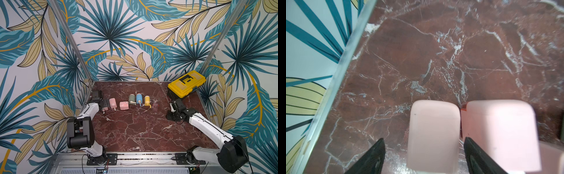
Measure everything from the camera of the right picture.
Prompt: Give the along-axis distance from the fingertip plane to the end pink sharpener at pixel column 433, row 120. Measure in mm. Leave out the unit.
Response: 11

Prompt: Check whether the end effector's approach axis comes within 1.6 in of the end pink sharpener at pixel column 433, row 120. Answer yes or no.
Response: yes

